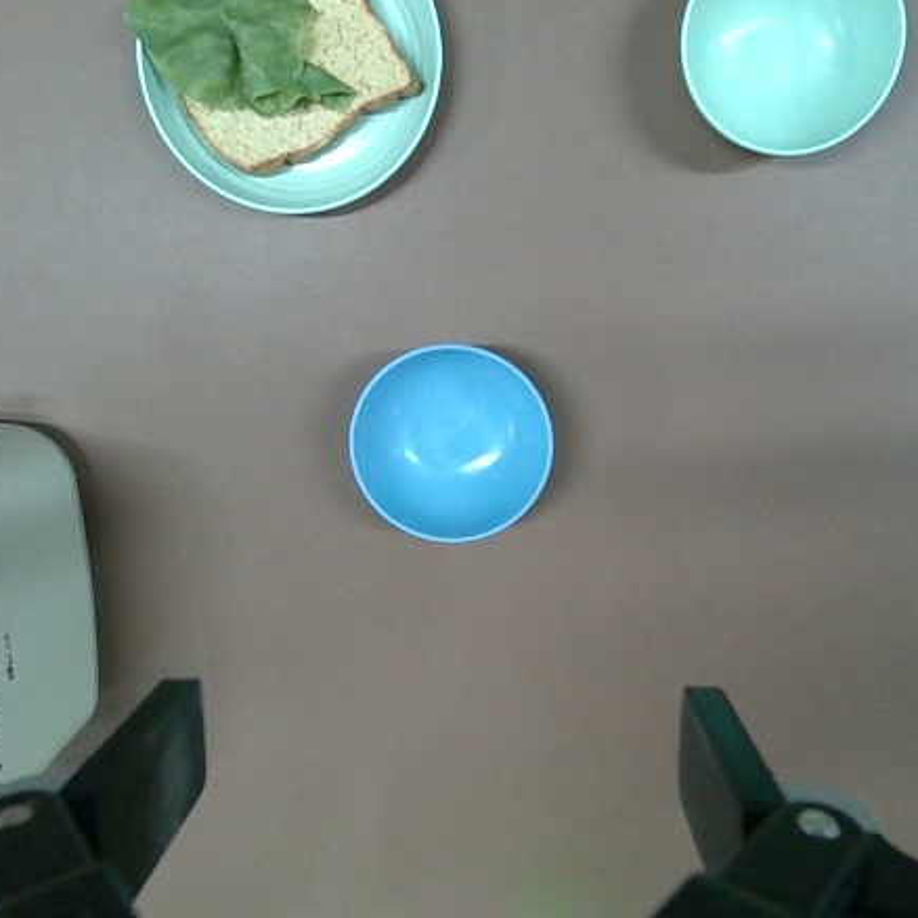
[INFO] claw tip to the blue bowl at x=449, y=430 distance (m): 0.42
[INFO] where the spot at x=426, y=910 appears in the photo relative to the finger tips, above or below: below
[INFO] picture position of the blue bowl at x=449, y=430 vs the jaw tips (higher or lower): higher
